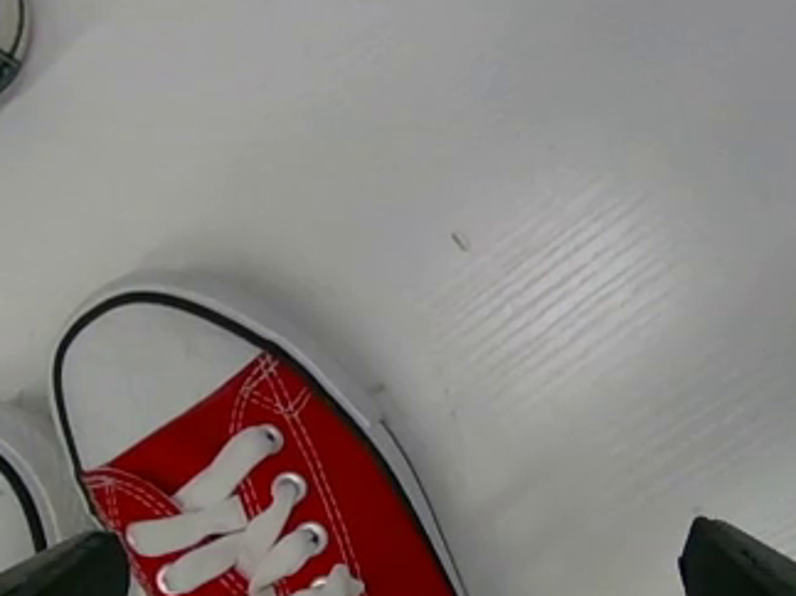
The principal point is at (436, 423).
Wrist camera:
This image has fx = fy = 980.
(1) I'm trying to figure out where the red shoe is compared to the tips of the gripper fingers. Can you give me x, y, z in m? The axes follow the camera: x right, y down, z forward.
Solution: (-0.047, -0.003, 0.127)
